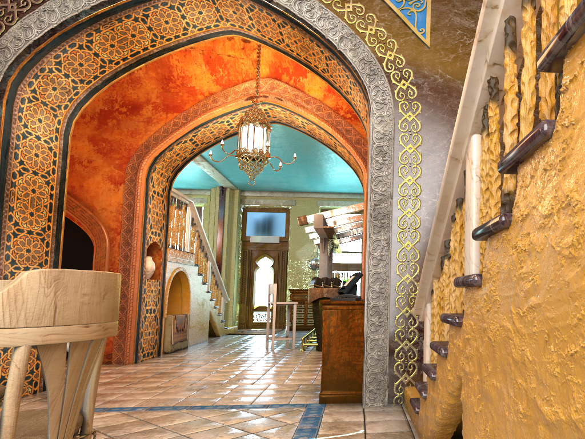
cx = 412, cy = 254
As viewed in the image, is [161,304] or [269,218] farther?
[269,218]

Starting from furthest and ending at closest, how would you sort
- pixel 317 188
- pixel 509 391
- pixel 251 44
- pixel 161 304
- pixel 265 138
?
pixel 317 188 > pixel 161 304 > pixel 251 44 > pixel 265 138 > pixel 509 391

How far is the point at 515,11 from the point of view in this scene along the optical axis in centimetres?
197

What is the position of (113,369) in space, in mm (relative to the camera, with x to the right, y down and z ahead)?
(-4317, 1687, 7134)

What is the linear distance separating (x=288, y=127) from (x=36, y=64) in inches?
185

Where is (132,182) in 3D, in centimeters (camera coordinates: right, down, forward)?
(-451, -117, 788)

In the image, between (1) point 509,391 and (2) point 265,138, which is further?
(2) point 265,138

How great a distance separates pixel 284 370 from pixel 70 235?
15.8 ft

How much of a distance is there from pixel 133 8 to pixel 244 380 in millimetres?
4437

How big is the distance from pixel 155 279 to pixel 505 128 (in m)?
8.35

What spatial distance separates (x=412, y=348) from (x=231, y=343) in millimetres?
7386

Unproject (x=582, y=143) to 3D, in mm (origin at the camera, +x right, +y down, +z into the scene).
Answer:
(398, -258, 1134)

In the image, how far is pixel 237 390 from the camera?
5620mm

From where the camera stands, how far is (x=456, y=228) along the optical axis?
287cm

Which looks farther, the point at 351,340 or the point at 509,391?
the point at 351,340

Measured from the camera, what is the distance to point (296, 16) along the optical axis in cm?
514

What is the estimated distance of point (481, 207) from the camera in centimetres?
232

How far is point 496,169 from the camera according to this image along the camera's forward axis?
84.9 inches

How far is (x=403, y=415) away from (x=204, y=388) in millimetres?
2630

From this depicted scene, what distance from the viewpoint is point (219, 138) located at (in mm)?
9005

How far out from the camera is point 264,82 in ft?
26.4

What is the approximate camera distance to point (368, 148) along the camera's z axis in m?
5.86

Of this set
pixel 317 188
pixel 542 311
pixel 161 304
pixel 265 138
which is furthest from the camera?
pixel 317 188
